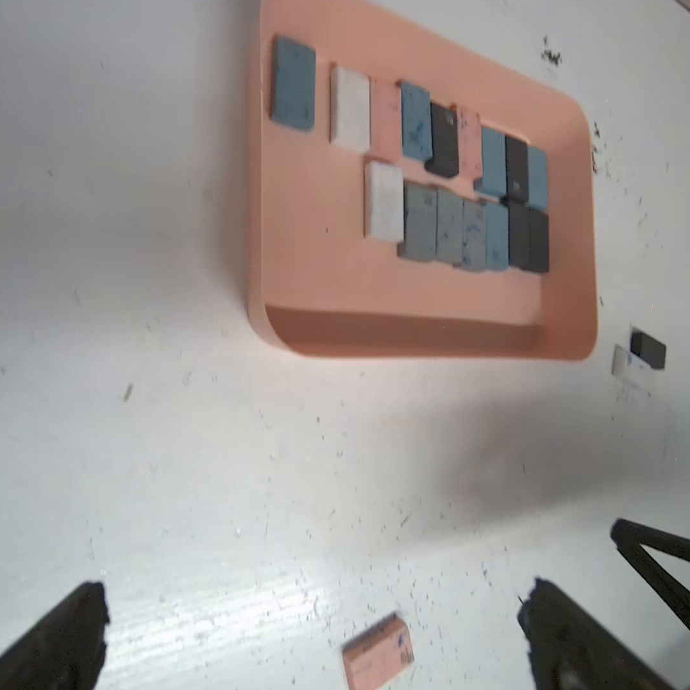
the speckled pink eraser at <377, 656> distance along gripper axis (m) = 0.094
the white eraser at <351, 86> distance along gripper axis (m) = 0.249
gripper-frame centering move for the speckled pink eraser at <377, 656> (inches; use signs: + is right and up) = [1.5, -7.1]
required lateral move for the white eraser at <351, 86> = right
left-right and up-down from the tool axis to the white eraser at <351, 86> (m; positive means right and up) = [0.024, 0.107]
